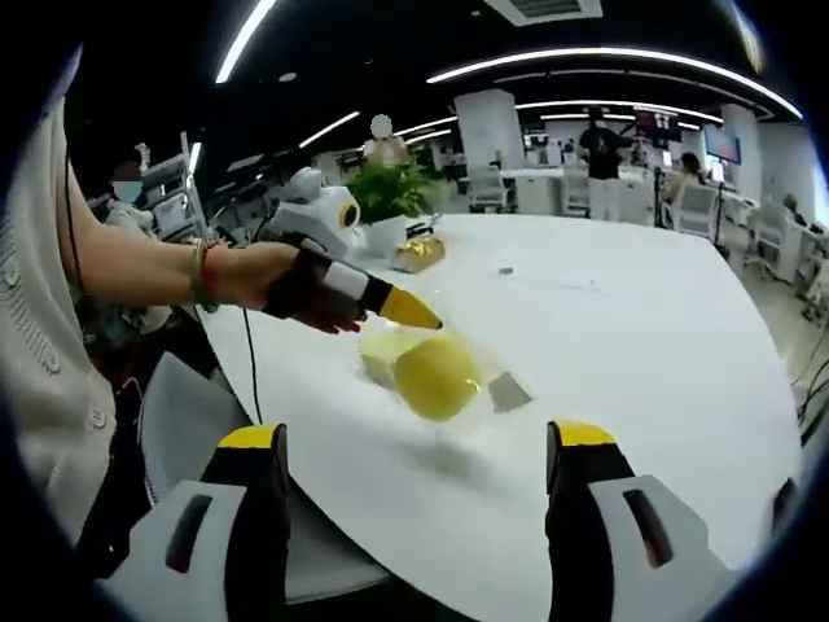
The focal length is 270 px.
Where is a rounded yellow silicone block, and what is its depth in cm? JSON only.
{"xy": [435, 375], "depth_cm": 21.5}
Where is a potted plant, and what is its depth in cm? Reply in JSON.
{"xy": [390, 195], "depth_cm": 81.0}
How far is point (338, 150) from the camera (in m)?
4.80
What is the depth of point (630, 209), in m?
2.10
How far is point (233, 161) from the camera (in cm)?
401.7
